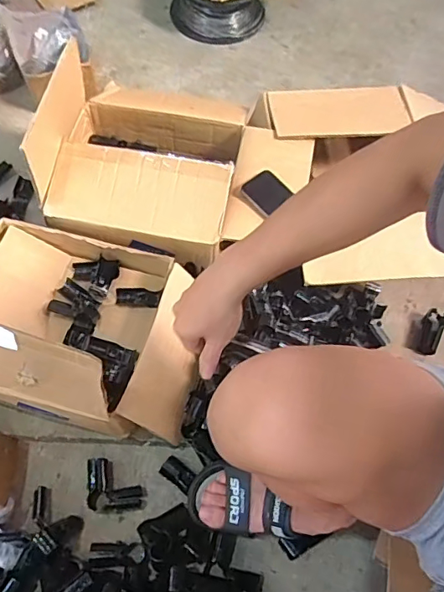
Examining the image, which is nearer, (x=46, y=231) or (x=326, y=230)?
(x=326, y=230)

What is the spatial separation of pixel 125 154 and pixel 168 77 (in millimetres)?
453

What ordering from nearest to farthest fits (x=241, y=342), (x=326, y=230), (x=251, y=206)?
(x=326, y=230), (x=241, y=342), (x=251, y=206)

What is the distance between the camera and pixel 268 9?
50.98 inches

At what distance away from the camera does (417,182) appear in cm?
44.6

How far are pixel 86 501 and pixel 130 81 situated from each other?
0.927 metres

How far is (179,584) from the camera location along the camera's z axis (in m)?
0.643

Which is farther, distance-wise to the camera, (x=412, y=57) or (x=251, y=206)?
(x=412, y=57)

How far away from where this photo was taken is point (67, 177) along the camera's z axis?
0.848 metres

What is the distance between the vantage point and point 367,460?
0.403 meters

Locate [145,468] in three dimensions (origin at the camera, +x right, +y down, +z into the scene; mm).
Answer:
(-125, 283, 772)

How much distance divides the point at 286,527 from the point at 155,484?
224mm

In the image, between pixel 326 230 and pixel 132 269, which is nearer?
pixel 326 230

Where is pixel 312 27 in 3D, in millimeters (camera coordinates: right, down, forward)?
(224, -668, 1310)

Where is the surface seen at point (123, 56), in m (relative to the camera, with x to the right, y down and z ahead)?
(-0.237, -0.561, 1.221)

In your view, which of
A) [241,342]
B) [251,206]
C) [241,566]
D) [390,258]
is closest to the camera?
[241,342]

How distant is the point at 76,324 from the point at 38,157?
0.264 m

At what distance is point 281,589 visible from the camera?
69.4cm

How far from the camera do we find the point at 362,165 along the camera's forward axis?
0.457m

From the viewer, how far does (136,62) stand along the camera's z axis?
1201 millimetres

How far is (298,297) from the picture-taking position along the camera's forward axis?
0.840m

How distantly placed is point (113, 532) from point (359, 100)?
35.13 inches

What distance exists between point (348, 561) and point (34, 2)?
56.60 inches
